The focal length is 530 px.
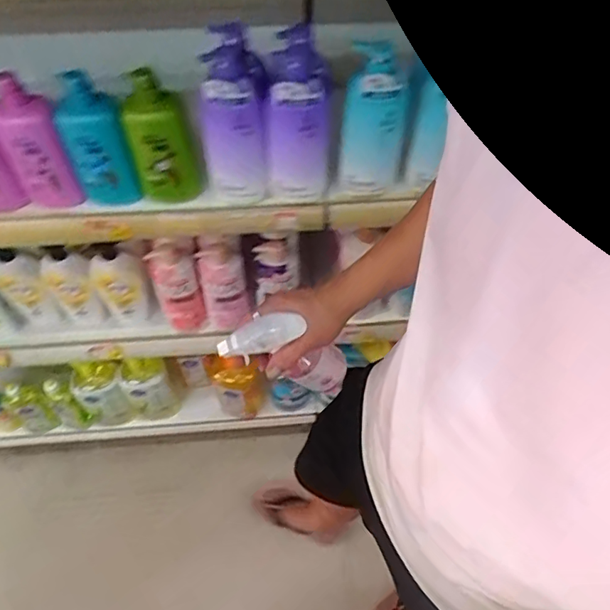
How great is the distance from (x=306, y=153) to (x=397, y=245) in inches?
10.43

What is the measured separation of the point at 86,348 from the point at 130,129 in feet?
1.888

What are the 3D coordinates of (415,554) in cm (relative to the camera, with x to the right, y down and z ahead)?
(11.1, 25.1, 52.9)

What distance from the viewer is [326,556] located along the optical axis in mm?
1405

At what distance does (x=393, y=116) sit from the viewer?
0.742 meters

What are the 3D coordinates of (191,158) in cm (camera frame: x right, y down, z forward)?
(-17.0, -21.9, 79.0)

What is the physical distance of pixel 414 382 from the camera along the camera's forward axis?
1.422ft

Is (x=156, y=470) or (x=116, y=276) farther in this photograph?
(x=156, y=470)

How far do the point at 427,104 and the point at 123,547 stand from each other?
127.6 cm

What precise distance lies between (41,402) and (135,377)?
265 millimetres

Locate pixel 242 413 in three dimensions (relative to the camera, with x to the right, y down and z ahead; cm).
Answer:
(-15.8, 27.3, 132.6)

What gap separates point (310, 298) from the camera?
586 millimetres

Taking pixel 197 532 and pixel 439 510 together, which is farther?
pixel 197 532

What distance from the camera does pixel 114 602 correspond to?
130.5cm

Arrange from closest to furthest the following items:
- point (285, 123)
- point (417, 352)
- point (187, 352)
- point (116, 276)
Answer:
1. point (417, 352)
2. point (285, 123)
3. point (116, 276)
4. point (187, 352)

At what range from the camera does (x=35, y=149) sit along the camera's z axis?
754mm

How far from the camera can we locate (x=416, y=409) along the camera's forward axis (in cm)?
43.3

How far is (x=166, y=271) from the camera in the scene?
3.243 ft

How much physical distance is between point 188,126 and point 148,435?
3.060 feet

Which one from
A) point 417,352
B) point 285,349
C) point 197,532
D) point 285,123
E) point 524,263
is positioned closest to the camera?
point 524,263

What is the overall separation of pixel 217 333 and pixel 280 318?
0.583m

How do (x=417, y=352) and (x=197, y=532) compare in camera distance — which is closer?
(x=417, y=352)

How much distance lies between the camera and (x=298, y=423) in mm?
1409
